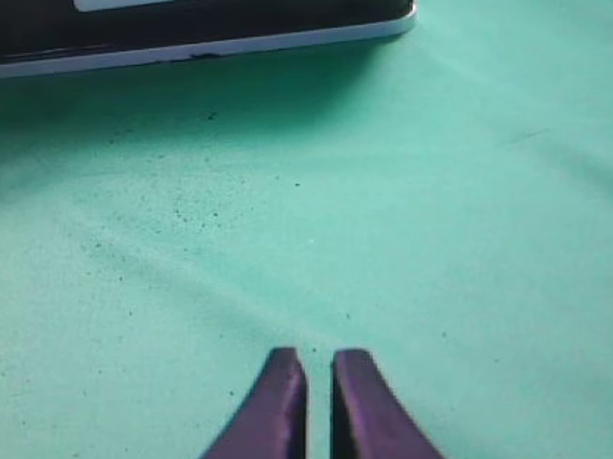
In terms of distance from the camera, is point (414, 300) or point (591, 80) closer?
point (414, 300)

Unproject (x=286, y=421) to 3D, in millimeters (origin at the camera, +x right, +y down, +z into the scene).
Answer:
(-2, 24, 91)

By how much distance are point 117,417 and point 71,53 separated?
0.318 metres

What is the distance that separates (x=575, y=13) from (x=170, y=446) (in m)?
0.370

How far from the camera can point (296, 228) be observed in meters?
0.345

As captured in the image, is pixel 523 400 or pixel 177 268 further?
pixel 177 268

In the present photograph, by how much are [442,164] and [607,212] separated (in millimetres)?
83

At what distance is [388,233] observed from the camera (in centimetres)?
33.2

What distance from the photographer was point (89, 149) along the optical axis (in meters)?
0.428

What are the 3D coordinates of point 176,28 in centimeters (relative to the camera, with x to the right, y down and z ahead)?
(-8.9, -13.8, 49.0)

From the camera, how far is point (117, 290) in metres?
0.330

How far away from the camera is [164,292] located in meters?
0.325

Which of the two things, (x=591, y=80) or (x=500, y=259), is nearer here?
(x=500, y=259)

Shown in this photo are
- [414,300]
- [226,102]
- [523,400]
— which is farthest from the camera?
[226,102]

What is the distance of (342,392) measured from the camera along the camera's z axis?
0.100 metres

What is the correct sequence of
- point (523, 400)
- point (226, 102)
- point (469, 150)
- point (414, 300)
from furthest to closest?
point (226, 102) > point (469, 150) > point (414, 300) > point (523, 400)

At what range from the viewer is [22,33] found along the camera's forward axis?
0.505m

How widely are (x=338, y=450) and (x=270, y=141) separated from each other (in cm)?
31.4

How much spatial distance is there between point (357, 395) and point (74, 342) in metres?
0.237

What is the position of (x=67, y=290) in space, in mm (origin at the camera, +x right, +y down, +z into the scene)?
(-109, 28, 335)

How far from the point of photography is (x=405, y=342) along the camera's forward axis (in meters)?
0.283

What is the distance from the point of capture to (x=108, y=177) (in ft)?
1.318

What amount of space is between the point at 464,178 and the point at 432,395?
0.128 meters
